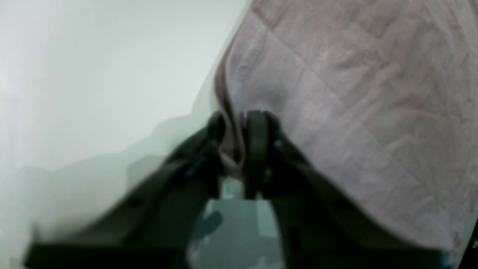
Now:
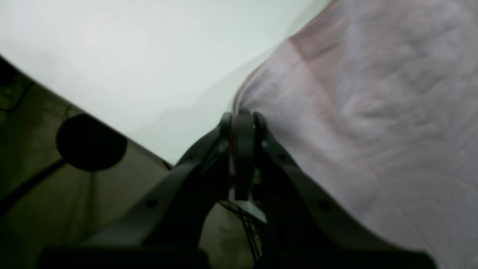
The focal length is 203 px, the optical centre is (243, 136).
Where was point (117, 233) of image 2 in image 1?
on the gripper
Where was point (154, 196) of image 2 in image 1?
on the gripper
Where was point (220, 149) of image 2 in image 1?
on the gripper
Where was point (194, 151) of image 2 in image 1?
on the gripper
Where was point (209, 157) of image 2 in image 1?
on the gripper
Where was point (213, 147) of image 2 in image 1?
on the gripper
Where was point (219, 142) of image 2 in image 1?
on the gripper
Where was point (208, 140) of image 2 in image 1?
on the gripper
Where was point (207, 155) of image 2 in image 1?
on the gripper
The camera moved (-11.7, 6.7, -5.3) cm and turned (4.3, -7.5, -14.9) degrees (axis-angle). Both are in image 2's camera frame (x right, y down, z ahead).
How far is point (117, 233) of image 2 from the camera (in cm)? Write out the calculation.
Match in image 1: it moves with the camera, so can't triangulate
Depth by eye: about 5.1 cm
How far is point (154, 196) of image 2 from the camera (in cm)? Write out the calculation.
Match in image 1: it moves with the camera, so can't triangulate
Depth by eye: about 6.5 cm
